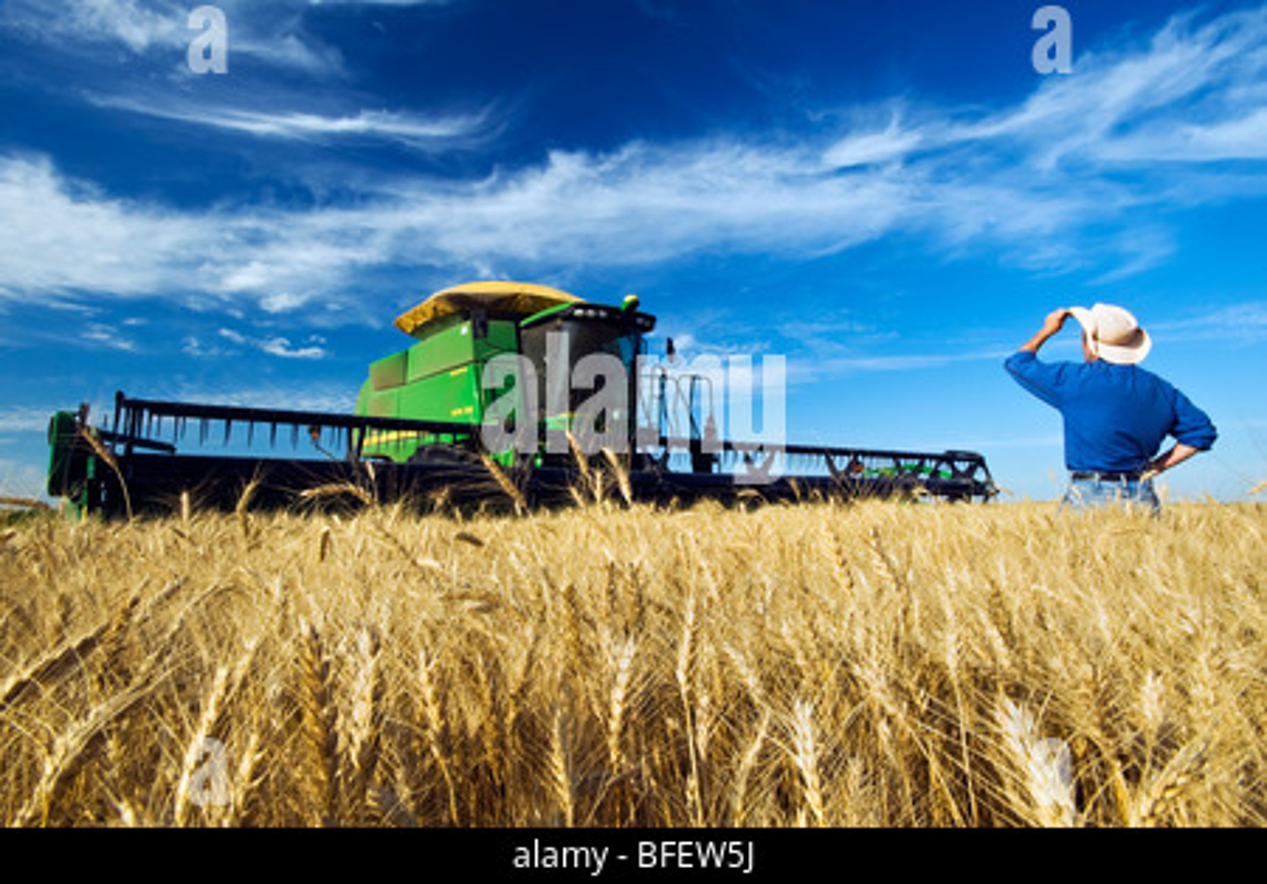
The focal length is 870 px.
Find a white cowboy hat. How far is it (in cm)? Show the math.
Position in the image: (1113, 333)
Edges: (1071, 308), (1144, 356)
Span in pixels = √((1144 − 1071)² + (356 − 308)²) = 87 px
Actual span ≈ 33.2 cm
Distance from the camera = focal length × actual span / span in pixels = 870 × 33.2 / 87 = 332.0 cm
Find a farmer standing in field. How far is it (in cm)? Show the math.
Position in the image: (1110, 409)
Edges: (1057, 311), (1158, 508)
Span in pixels = √((1158 − 1057)² + (508 − 311)²) = 221 px
Actual span ≈ 84.4 cm
Distance from the camera = focal length × actual span / span in pixels = 870 × 84.4 / 221 = 332.3 cm
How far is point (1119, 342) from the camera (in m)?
3.32
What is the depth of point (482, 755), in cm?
126.4
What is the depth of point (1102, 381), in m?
3.28
